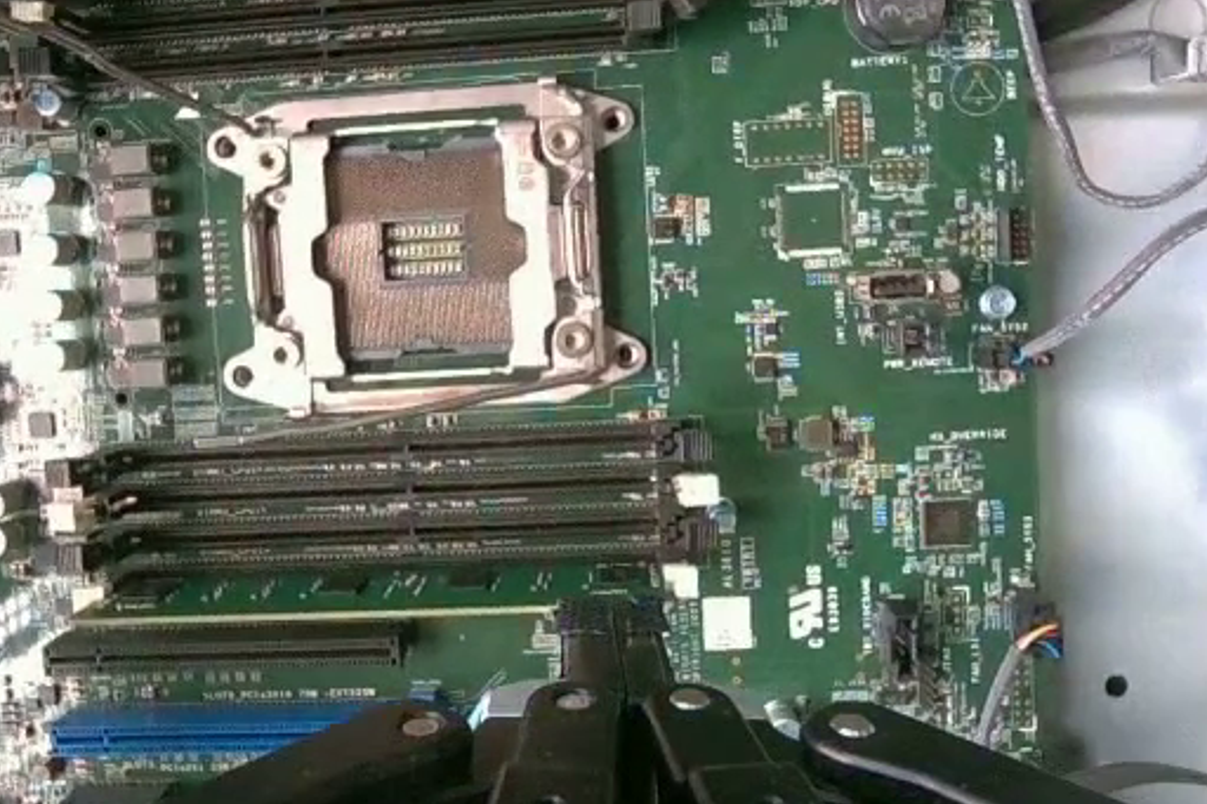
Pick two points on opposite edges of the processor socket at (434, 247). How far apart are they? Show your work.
Real size ≈ 8.3 cm
Edges: (248, 259), (598, 237)
Size in pixels = √((598 - 248)² + (259 - 237)²) = 351 px
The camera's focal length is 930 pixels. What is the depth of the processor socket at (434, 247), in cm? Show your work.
Distance = focal length · real size / size in pixels = 930 · 8.3 / 351 = 22.0 cm
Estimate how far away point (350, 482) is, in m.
0.226
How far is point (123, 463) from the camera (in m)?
0.227
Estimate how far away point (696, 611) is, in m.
0.227
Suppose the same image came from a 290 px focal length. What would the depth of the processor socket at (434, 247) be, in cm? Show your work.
Distance = focal length · real size / size in pixels = 290 · 8.3 / 351 = 6.9 cm
